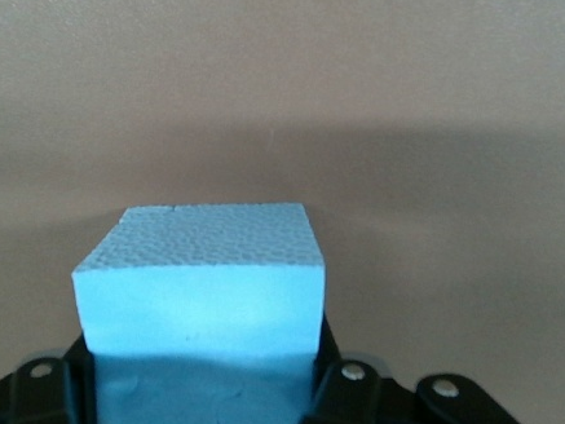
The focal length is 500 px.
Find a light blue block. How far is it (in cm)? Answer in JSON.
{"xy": [199, 296], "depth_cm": 11.9}
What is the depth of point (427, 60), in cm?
16.8
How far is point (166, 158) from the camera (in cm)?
17.1
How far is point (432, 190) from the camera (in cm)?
17.5
